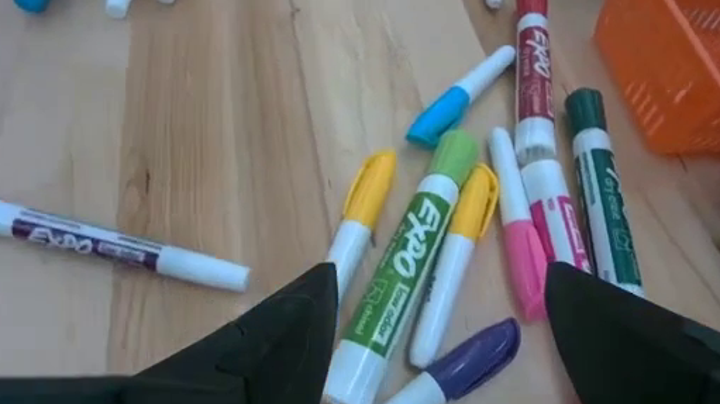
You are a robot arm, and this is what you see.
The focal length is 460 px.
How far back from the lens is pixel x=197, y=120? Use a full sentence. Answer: From the lens, pixel x=197, y=120 is about 20.1 cm away.
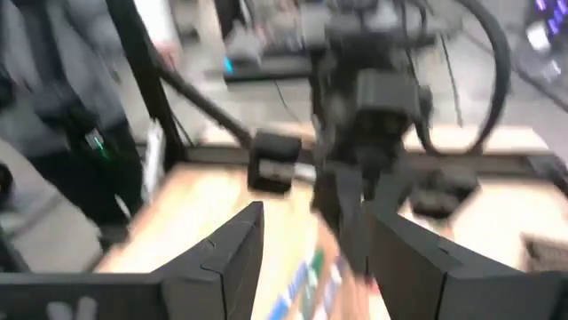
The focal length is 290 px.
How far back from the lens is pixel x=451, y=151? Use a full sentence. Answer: From the lens, pixel x=451, y=151 is about 56.3 cm away.
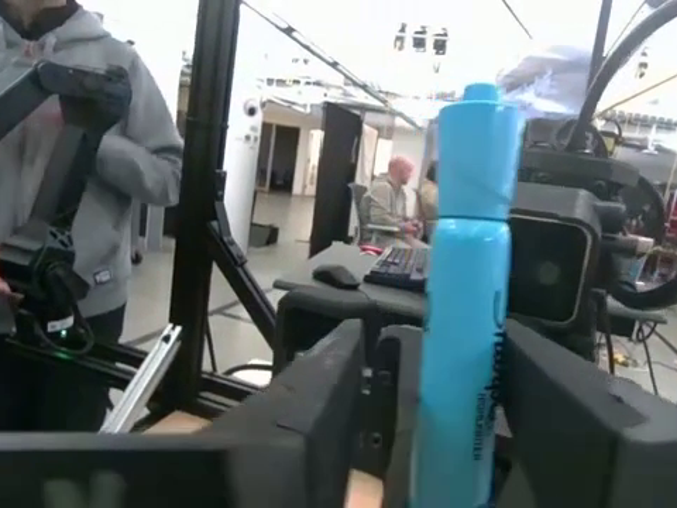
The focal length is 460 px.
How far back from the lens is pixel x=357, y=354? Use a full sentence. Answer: From the lens, pixel x=357, y=354 is about 9.2 cm away.
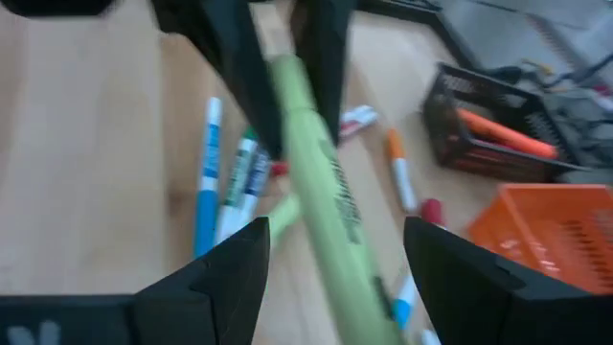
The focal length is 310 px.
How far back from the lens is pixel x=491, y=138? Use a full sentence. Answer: From the lens, pixel x=491, y=138 is about 34.2 cm away.
